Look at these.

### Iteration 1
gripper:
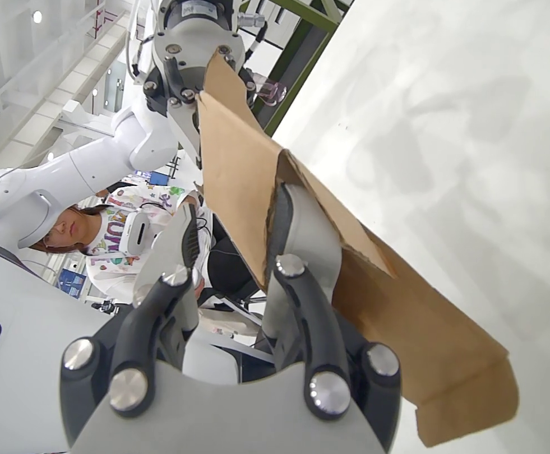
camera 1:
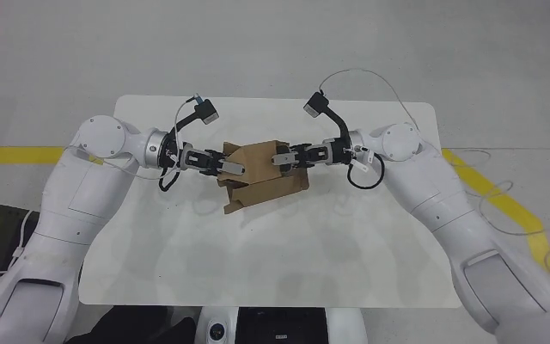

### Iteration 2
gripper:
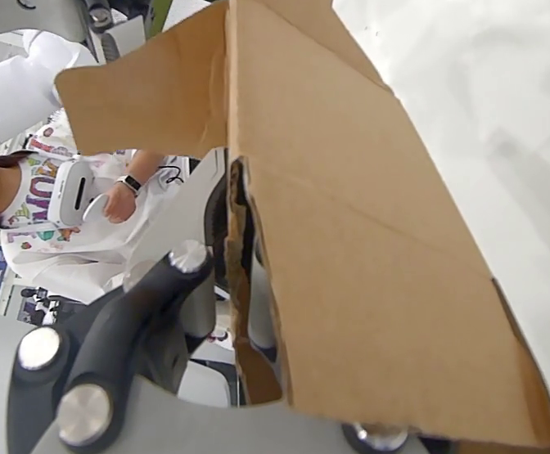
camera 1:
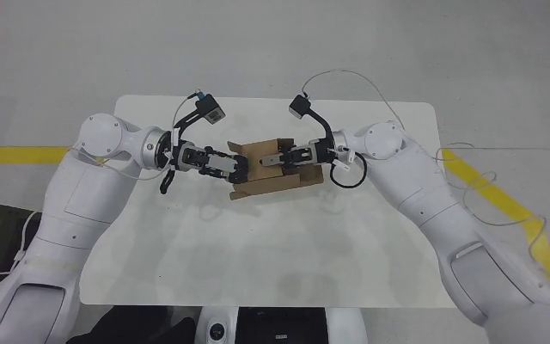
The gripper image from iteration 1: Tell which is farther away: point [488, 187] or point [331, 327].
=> point [488, 187]
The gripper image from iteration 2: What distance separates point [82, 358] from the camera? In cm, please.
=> 6.7
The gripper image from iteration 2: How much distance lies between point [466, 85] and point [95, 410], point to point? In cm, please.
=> 28.5
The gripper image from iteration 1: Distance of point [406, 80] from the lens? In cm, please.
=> 30.6
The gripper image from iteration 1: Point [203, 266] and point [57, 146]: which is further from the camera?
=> point [57, 146]
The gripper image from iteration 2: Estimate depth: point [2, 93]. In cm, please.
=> 41.7
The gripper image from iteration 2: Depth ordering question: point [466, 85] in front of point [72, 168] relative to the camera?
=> yes
